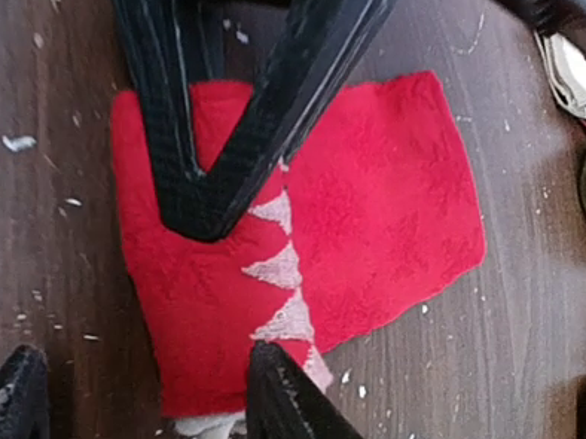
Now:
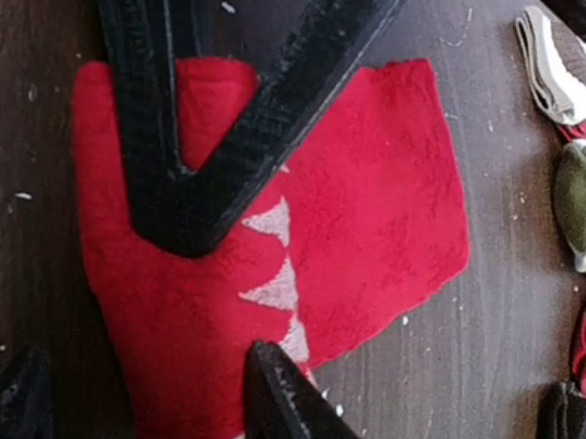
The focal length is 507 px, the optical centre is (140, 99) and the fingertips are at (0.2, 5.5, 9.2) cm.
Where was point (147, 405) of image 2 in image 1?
[173, 372]
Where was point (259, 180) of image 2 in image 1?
[258, 176]
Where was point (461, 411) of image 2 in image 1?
[490, 398]
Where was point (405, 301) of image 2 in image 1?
[418, 291]
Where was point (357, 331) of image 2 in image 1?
[369, 316]
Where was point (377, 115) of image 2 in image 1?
[383, 124]
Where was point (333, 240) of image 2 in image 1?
[343, 235]
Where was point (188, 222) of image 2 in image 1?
[203, 213]
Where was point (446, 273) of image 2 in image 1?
[461, 266]
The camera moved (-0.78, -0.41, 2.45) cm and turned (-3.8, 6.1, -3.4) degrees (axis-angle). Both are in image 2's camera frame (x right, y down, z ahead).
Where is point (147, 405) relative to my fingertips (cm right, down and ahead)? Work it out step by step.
In image 1: (173, 372)
Lens distortion: too large to triangulate
Estimated depth ≈ 8.9 cm
Right of the camera ≈ 0.2 cm
Down from the camera ≈ 6.1 cm
From the fingertips = (right, down, depth) − fingertips = (0.2, 6.1, 8.9) − (0.2, 5.5, 9.2) = (0.0, 0.6, -0.3) cm
Between the fingers? yes
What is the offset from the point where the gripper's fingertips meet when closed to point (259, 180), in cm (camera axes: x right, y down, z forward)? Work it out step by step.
In image 1: (258, 176)
Lens distortion: small
With the camera's turn undone = (258, 176) rotated by (3.8, -6.1, 3.4) degrees = (198, 146)
Parallax in x = 198 − 259 = -61 px
Pixels from centre = 198 − 140 = 58 px
Depth = (focal length × move right − pixels from centre × move ahead) ÷ parallax = (507 × (-0.78) − 58 × 2.45) ÷ (-61) = (-395.46 − 142.1) ÷ (-61) = -537.56 ÷ (-61) = 8.8 cm
Right of the camera = (x − centre x) × depth ÷ focal length = (259 − 140) × 8.8 ÷ 507 = 2.1 cm
Down from the camera = (y − centre y) × depth ÷ focal length = (180 − 99) × 8.8 ÷ 507 = 1.4 cm
From the fingertips = (right, down, depth) − fingertips = (2.1, 1.4, 8.8) − (0.2, 5.5, 9.2) = (1.9, -4.1, -0.4) cm
Between the fingers? no
